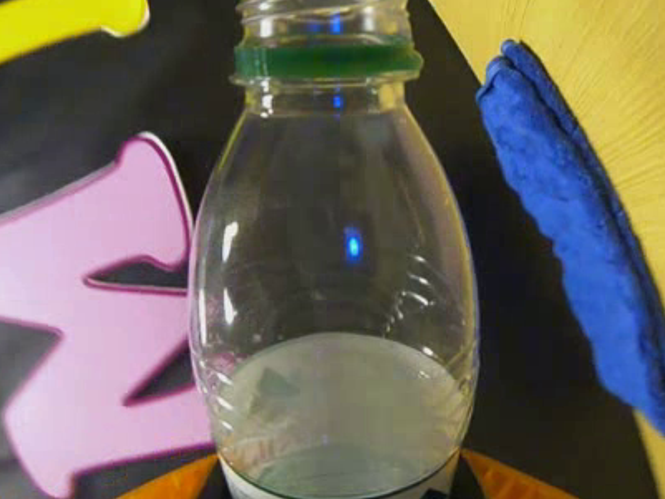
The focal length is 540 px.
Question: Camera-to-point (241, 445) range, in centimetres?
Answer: 10.2 cm

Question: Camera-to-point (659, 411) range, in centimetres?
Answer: 30.0 cm

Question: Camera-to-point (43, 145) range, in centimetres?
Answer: 55.2 cm

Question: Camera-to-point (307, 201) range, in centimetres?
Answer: 8.7 cm

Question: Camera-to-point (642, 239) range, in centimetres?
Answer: 29.5 cm

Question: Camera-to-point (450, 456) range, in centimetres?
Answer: 10.7 cm

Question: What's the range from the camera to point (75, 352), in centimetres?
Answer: 50.1 cm

